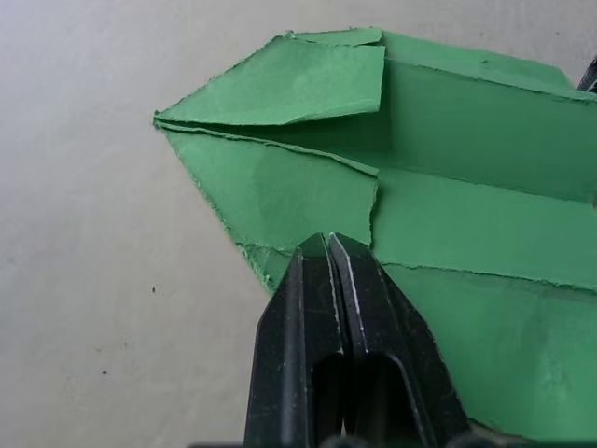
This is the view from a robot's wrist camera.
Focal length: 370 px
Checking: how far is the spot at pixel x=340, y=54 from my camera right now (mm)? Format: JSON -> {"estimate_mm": 120}
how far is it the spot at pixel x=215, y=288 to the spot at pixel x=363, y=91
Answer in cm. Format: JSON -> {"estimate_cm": 7}
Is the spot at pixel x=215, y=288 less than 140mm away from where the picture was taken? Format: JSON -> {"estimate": true}
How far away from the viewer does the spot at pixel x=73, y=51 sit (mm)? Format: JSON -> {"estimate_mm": 136}
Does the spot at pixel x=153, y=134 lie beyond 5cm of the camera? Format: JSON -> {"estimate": true}
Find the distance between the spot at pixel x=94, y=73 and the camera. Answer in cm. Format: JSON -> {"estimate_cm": 13}
